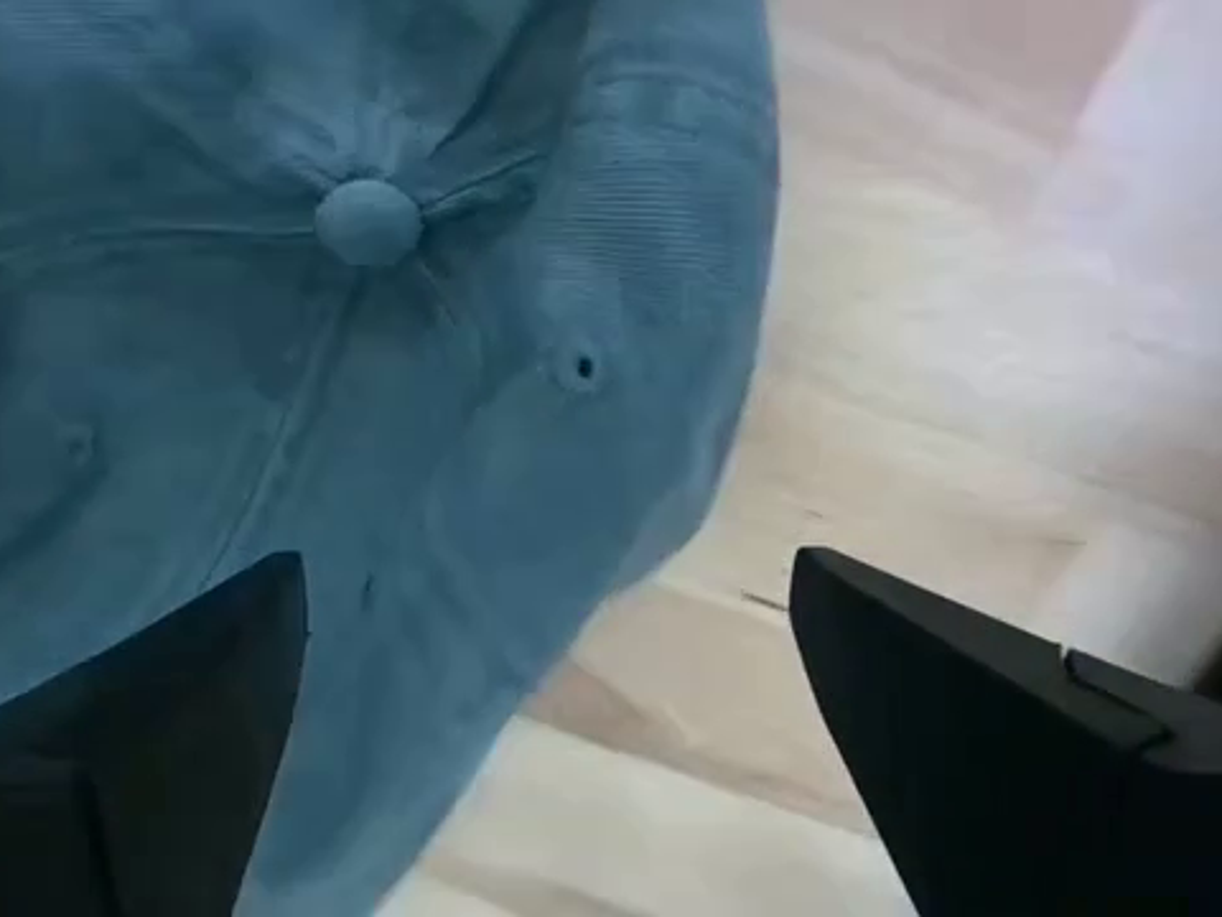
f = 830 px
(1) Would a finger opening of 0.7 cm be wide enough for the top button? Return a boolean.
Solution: False
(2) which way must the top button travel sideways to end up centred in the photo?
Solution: Right
